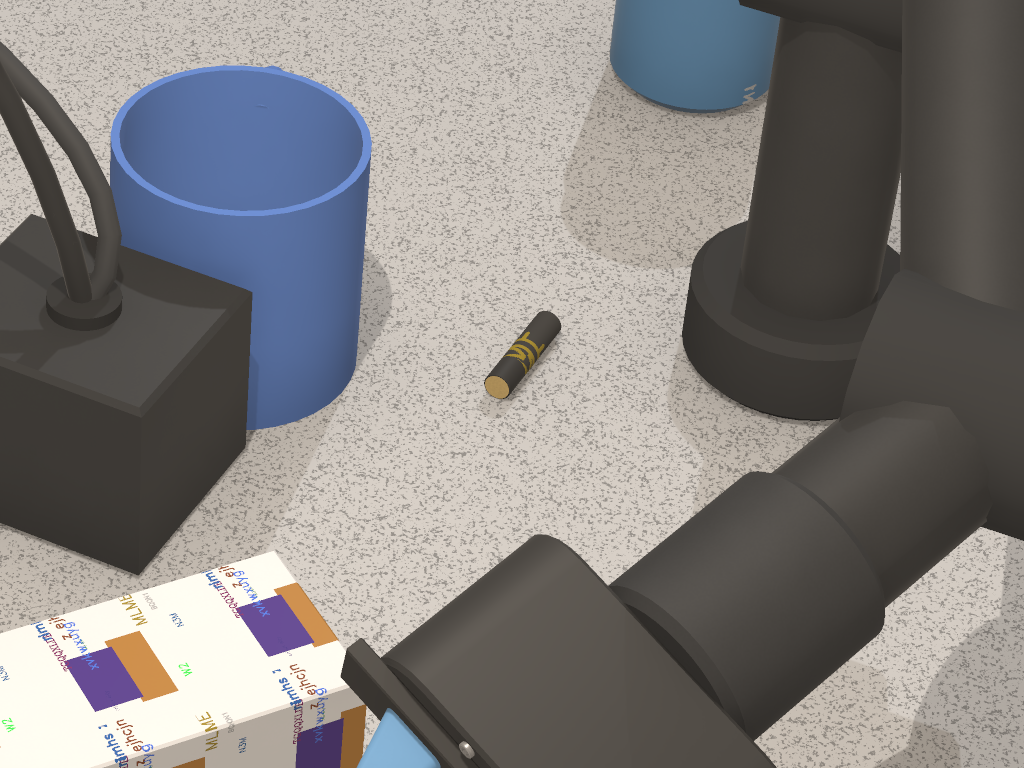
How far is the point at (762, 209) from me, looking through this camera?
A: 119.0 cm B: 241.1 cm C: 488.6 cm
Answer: A
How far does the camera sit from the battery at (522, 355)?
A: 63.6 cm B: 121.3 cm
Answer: B
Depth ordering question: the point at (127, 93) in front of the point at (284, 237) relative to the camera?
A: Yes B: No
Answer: B
